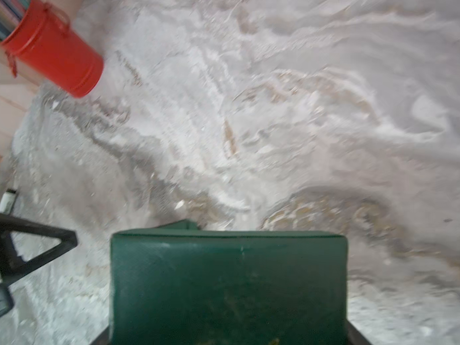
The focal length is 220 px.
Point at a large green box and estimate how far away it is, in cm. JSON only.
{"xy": [228, 316], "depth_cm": 7.1}
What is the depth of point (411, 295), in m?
0.168
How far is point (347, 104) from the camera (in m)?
0.223
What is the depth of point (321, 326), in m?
0.073
